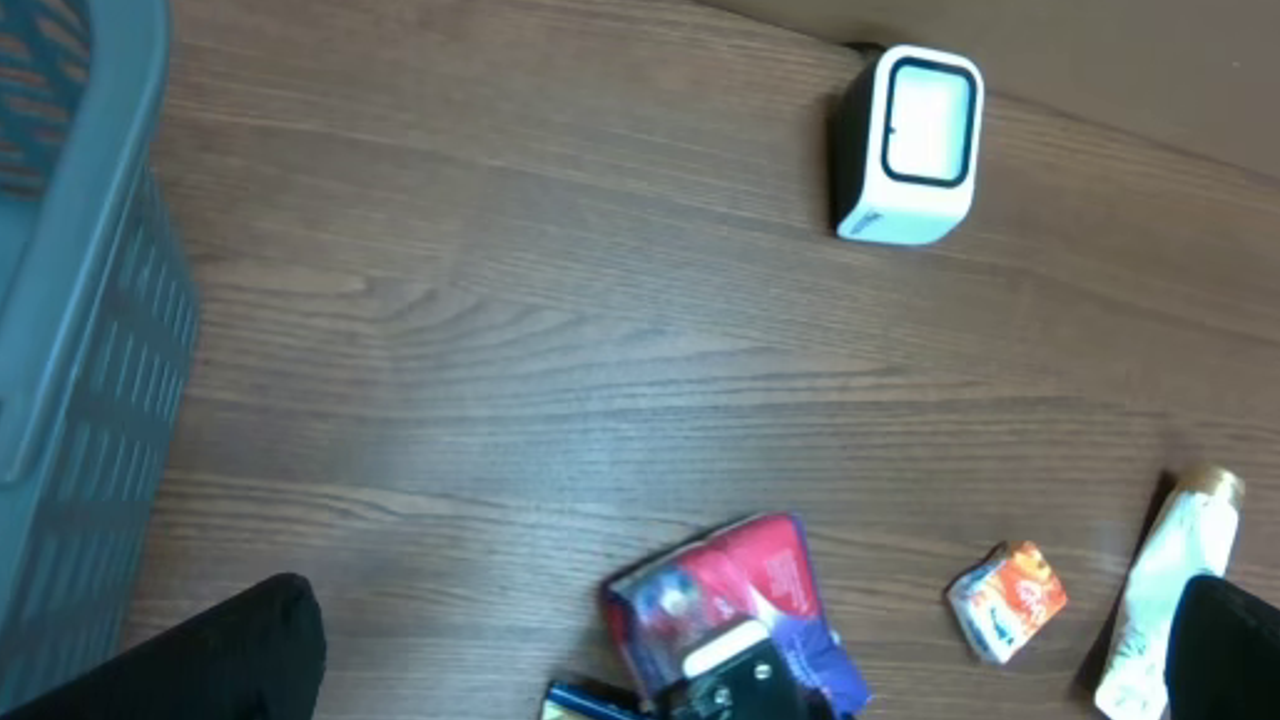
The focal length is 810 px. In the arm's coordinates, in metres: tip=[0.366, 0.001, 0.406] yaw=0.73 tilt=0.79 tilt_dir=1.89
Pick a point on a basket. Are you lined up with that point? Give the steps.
Basket: at (61, 270)
Spot straight below the gripper: (461, 553)
Offset right in the picture ≈ -0.122 m
Offset up in the picture ≈ 0.073 m
Picture right, in the arm's axes = (cos(yaw), sin(yaw)) = (cos(0.73), sin(0.73)) = (0.745, 0.667)
Picture up, in the arm's axes = (-sin(yaw), cos(yaw)) = (-0.667, 0.745)
Move = offset right × picture right + offset up × picture up = -0.122 × (0.745, 0.667) + 0.073 × (-0.667, 0.745) = (-0.140, -0.027) m
Goal = tip + move = (0.366, 0.001) + (-0.140, -0.027) = (0.226, -0.026) m
Length of the move = √((-0.140)² + (-0.027)²) = 0.143 m
Lined up (within 0.02 m)? 0.143 ≥ 0.02, so no
